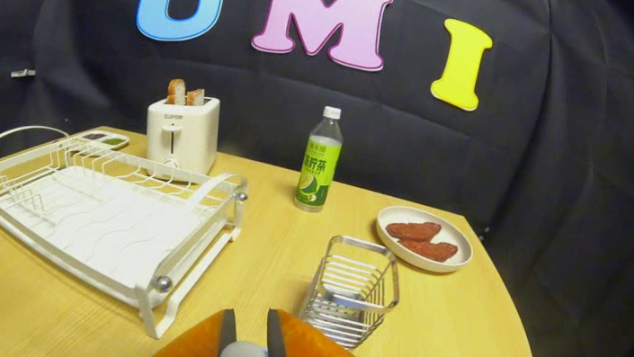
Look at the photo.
So how far away from us is the dish rack at <102, 218> in this picture?
[A] 550mm
[B] 341mm
[C] 132mm
[D] 212mm
-> B
Find the depth of the bottle at <319, 159>.
[A] 314mm
[B] 507mm
-> B
In the actual world, the basket at <351, 290> is how far from the dish rack at <102, 218>?
[A] 3311mm
[B] 1593mm
[C] 369mm
[D] 766mm
-> C
Please determine how far apart the toaster at <183, 133> and the bottle at <319, 159> are.
[A] 400mm
[B] 243mm
-> B
